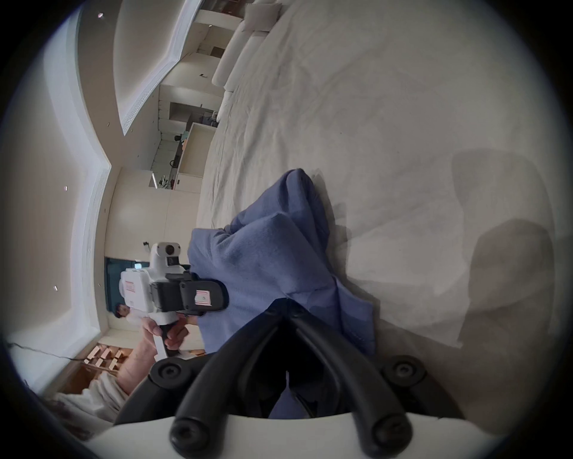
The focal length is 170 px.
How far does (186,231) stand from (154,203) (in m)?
0.918

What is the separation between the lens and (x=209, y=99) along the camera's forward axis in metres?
3.639

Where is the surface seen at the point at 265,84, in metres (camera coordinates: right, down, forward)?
(-0.030, -0.215, 0.190)

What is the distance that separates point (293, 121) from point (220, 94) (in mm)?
5460

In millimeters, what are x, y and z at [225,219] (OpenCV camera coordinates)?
(-100, -17, 269)

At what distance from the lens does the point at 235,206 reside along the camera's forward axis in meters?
0.231

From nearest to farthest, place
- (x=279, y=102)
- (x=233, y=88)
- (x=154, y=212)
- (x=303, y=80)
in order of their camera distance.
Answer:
(x=303, y=80), (x=279, y=102), (x=233, y=88), (x=154, y=212)

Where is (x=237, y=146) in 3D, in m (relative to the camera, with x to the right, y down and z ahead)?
(-0.084, -0.142, 0.263)

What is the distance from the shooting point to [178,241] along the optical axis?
2.977m

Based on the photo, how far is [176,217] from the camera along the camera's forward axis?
119.29 inches

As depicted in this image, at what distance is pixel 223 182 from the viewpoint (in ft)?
1.015

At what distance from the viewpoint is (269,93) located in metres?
0.171

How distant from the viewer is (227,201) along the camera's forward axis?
0.867 feet

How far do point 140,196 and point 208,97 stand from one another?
10.862 ft

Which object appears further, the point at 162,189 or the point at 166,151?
the point at 166,151

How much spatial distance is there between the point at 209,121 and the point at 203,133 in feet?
3.043

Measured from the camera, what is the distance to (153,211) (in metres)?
2.761

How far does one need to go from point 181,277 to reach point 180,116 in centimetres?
651.3

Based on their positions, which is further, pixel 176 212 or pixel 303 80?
pixel 176 212

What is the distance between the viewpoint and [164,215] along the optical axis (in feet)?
9.464

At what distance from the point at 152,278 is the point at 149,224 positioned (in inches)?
139.72

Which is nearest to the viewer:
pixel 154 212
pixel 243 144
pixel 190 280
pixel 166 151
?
pixel 190 280

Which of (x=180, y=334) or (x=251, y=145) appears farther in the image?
(x=180, y=334)
